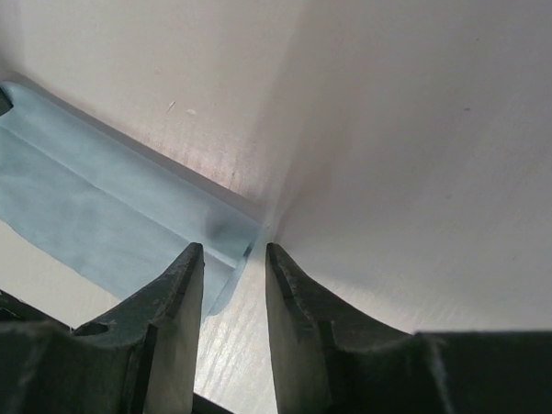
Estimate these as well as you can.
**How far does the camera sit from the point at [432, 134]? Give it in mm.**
126 millimetres

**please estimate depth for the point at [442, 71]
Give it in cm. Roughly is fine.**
12 centimetres

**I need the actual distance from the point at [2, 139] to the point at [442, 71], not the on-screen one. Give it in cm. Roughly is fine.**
18 centimetres

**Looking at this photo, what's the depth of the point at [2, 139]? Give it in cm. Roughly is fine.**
16 centimetres

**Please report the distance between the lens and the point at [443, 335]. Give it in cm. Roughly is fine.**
4 centimetres

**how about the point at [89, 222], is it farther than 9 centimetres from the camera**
yes

